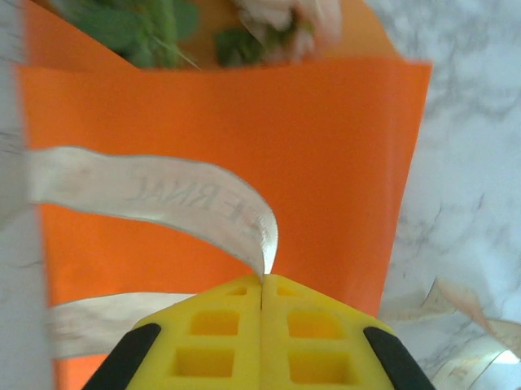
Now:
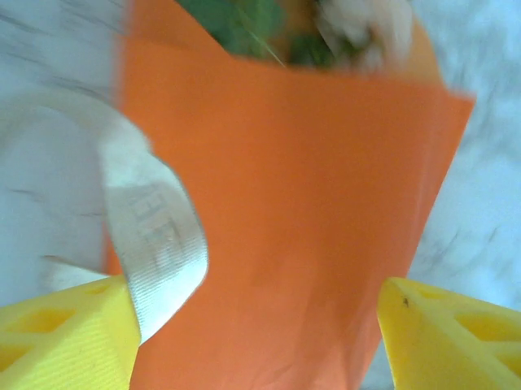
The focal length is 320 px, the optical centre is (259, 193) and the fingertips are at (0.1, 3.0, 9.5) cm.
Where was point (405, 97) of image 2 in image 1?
[347, 74]
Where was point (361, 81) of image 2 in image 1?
[295, 66]
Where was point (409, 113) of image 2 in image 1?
[355, 90]
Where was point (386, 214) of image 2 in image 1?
[350, 203]
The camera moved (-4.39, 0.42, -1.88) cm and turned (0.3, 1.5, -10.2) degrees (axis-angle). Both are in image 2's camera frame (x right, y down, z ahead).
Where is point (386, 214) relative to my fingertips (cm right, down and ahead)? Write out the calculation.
Match in image 1: (350, 203)
Lens distortion: small
Without the rotation = (350, 203) rotated by (-0.3, -1.5, 10.2) degrees = (338, 220)
Shift in x = 338 - 386 = -48 px
Pixels from centre = 338 - 259 = 79 px
Depth = (focal length × move right - pixels from centre × move ahead) / shift = (320 × (-4.39) - 79 × (-1.88)) / (-48) = (-1404.8 - (-148.52)) / (-48) = -1256.28 / (-48) = 26.2 cm
Right of the camera = (x - centre x) × depth / focal length = (386 - 259) × 26.2 / 320 = 10.4 cm
Down from the camera = (y - centre y) × depth / focal length = (214 - 193) × 26.2 / 320 = 1.7 cm
From the fingertips = (right, down, depth) - fingertips = (10.4, 1.7, 26.2) - (0.1, 3.0, 9.5) = (10.3, -1.3, 16.7) cm
Would the fingertips close on that exact spot? no
